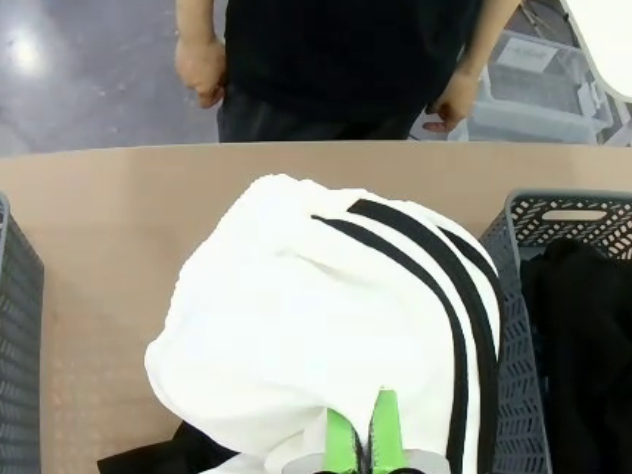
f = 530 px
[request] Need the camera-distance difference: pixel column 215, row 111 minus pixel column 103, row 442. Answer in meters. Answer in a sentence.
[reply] The range offset of pixel column 215, row 111 beyond pixel column 103, row 442 is 1.177 m.
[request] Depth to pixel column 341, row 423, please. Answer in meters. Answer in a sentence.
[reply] Looking through the camera, pixel column 341, row 423 is about 0.131 m away.
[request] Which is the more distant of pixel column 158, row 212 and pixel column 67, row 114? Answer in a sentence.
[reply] Comparing pixel column 158, row 212 with pixel column 67, row 114, the object at greater depth is pixel column 67, row 114.
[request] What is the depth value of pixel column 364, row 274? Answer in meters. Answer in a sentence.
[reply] The camera depth at pixel column 364, row 274 is 0.164 m.
